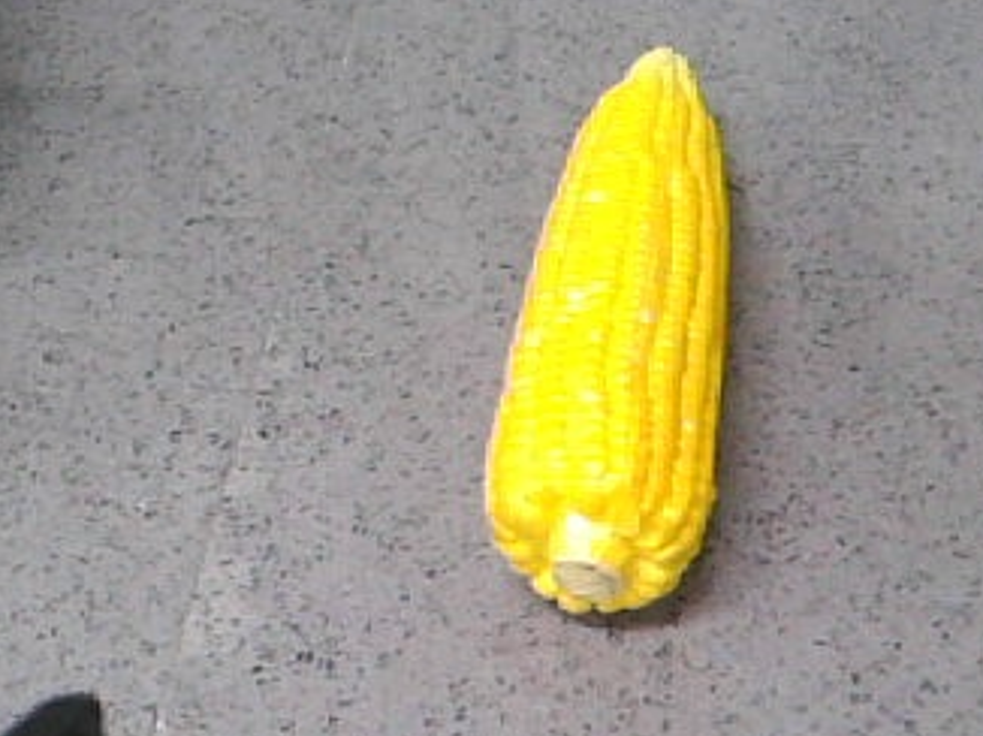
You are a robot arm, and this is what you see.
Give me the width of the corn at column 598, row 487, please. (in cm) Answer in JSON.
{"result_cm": 4.9}
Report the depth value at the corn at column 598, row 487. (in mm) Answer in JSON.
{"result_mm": 305}
